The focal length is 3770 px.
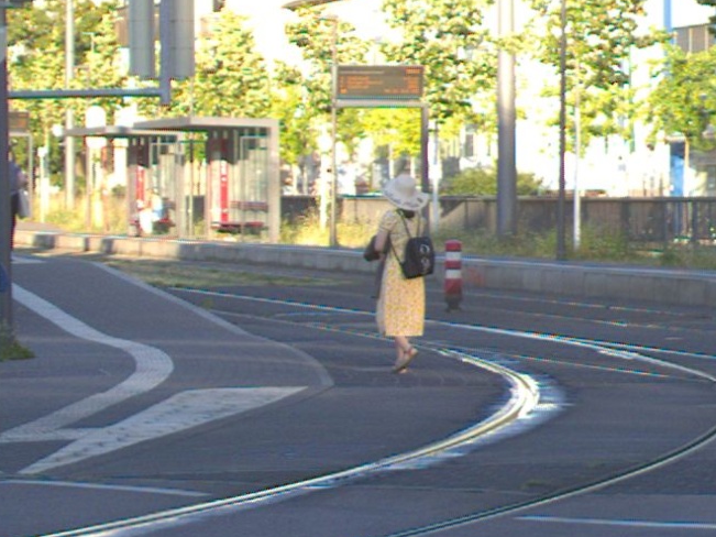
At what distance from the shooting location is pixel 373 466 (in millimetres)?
19853

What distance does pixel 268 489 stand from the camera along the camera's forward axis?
1843 cm

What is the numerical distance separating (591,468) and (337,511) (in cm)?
277

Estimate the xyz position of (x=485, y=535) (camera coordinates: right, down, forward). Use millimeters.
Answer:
(544, 1126, 16048)

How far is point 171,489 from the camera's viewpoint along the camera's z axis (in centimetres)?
1849

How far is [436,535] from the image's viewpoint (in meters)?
16.1

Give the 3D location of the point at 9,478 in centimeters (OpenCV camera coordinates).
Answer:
(-178, 107, 1950)

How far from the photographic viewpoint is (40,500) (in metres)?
18.1

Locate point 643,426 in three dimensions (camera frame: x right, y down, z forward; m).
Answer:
(1.71, 0.94, 22.54)

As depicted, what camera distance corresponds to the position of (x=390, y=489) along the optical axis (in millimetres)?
18197

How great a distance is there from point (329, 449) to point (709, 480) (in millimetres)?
2948

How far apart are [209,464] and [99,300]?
69.6 feet

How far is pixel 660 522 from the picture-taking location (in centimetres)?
1631

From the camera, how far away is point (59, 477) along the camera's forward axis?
1914 centimetres

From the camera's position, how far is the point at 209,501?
17.9 metres

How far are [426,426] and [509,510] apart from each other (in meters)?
5.37
